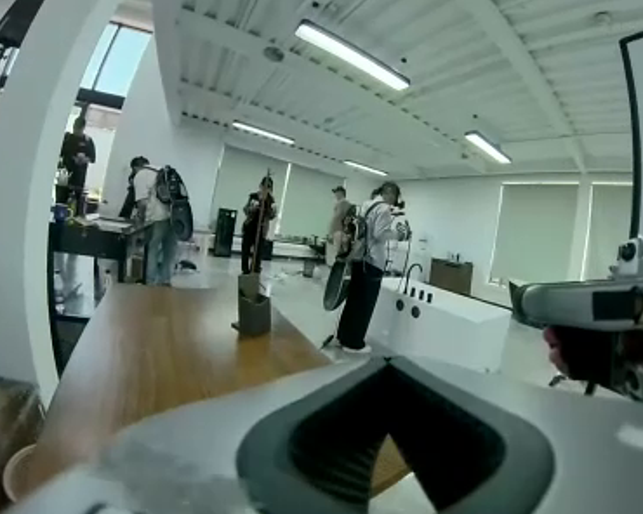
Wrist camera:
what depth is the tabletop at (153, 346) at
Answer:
approx. 59.9 cm
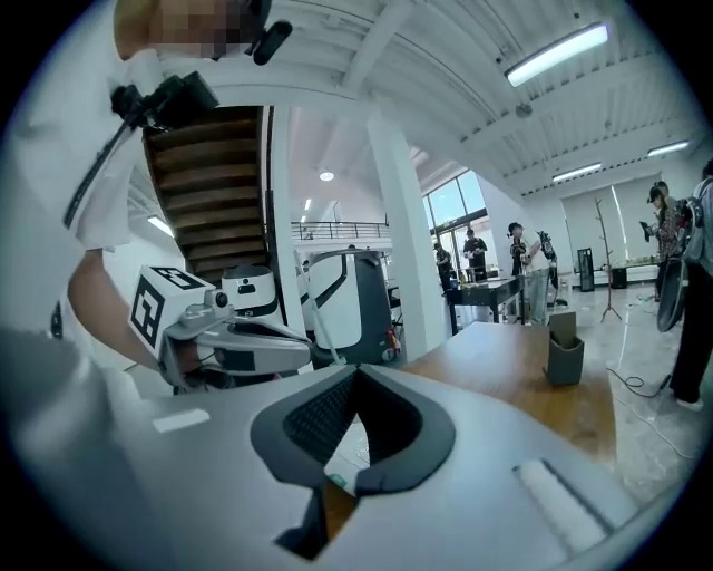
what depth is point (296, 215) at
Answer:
approx. 657.9 cm
